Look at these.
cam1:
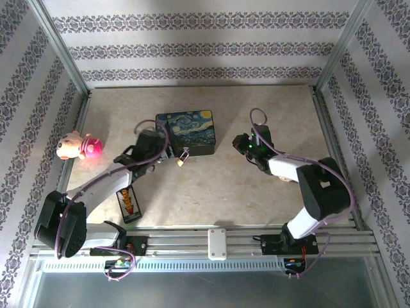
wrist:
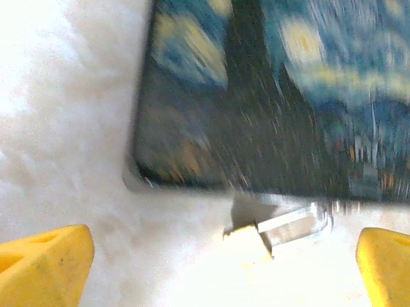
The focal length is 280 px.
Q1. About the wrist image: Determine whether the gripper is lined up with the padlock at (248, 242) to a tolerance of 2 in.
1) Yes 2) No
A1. 2) No

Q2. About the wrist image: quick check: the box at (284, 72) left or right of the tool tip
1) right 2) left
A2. 1) right

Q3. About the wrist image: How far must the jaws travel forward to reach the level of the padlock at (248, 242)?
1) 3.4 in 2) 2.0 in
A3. 1) 3.4 in

